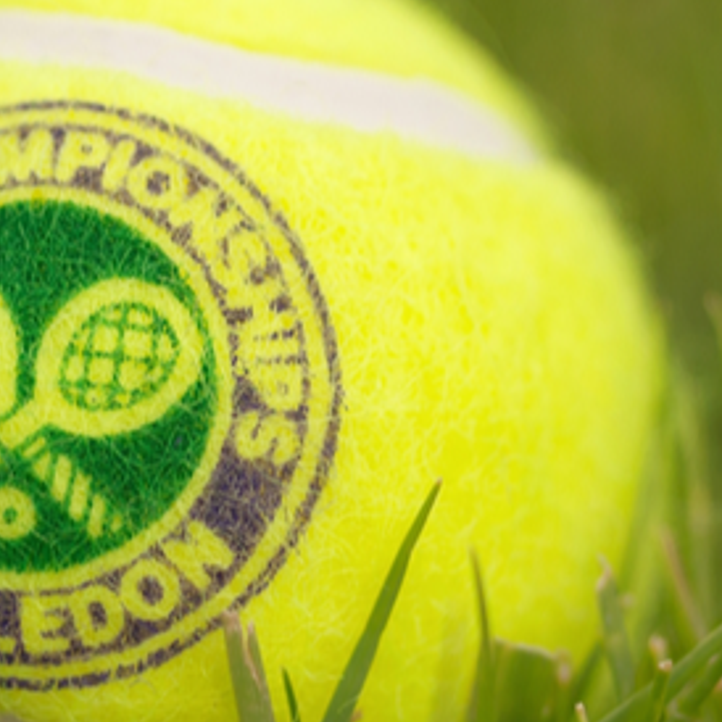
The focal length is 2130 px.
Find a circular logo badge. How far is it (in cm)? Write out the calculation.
Pixel: (54, 388)
Edge pixels: (1, 683), (106, 109)
Span in pixels = sqrt((106 - 1)^2 + (683 - 109)^2) = 584 px
True span: about 3.5 cm
Depth = focal length * true span / span in pixels = 2130 * 3.5 / 584 = 12.8 cm
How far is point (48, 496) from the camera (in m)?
0.127
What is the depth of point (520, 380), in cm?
13.7
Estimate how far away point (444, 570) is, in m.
0.133
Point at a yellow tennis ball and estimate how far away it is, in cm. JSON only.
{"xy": [138, 341], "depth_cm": 12.9}
